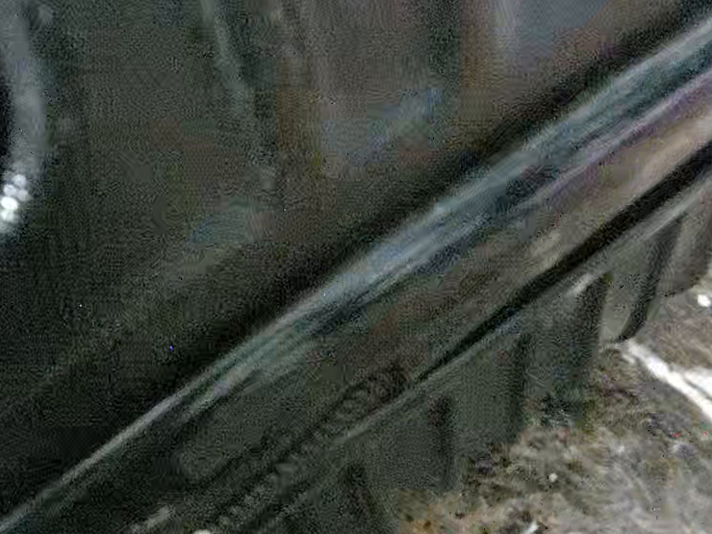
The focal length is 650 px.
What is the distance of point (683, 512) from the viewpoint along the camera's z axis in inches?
7.02

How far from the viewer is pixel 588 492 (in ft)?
0.597

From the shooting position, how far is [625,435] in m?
0.190

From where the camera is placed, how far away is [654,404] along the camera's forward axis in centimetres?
19.4

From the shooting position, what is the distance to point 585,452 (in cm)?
18.8

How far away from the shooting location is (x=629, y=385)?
0.198 metres

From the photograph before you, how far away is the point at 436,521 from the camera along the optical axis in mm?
179

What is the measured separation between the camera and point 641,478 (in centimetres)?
18.3
